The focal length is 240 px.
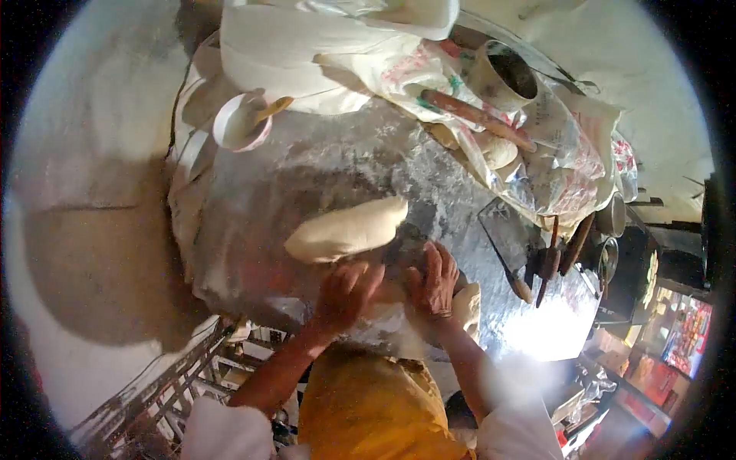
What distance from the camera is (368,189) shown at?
0.481 metres

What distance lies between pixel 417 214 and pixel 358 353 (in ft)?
1.152

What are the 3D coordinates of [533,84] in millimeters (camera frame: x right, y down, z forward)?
(367, -318, 325)

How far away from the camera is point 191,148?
0.476m

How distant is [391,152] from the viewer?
1.554ft

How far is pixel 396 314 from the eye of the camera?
490mm

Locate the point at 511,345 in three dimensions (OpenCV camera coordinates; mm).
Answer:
(413, 311, 503)

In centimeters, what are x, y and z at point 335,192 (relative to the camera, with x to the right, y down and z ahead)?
(-5.4, -8.6, 48.2)

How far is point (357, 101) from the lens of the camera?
1.460 ft

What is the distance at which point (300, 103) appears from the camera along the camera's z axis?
1.394 ft

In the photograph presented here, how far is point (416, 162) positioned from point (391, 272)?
0.239 m

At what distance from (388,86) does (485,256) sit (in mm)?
428

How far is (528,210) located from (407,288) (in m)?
0.361

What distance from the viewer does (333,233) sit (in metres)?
0.403

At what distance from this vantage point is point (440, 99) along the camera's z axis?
384 millimetres

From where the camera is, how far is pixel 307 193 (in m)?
0.479

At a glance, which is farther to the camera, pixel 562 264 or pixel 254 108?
pixel 562 264

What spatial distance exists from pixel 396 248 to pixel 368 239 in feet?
0.296

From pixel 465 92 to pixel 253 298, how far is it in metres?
0.669

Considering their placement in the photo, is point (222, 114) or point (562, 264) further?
point (562, 264)
